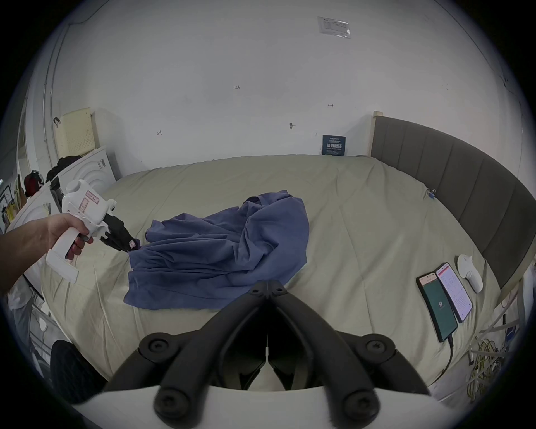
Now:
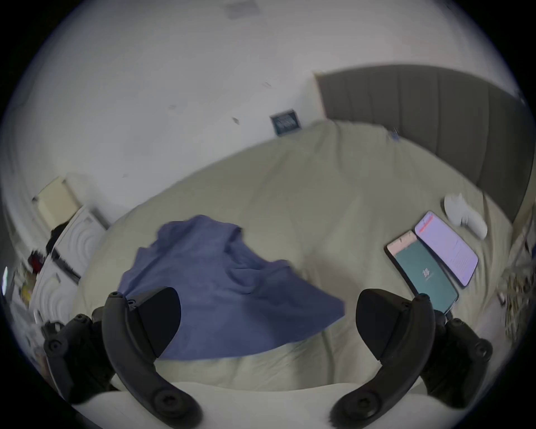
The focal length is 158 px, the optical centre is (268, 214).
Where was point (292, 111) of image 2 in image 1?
[344, 139]
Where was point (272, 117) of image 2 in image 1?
[325, 137]
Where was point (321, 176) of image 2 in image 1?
[372, 207]
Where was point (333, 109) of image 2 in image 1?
[382, 151]
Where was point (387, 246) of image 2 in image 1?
[418, 278]
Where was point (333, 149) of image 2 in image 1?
[380, 187]
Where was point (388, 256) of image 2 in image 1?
[418, 285]
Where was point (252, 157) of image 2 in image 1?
[301, 166]
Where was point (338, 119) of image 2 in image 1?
[384, 162]
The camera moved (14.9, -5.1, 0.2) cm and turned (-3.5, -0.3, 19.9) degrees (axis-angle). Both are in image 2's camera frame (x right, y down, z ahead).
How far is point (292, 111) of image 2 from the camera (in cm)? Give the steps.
In image 1: (344, 139)
Lens distortion: too large to triangulate
Estimated depth ≈ 92.2 cm
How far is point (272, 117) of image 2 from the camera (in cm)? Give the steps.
In image 1: (325, 137)
Lens distortion: too large to triangulate
Estimated depth ≈ 92.8 cm
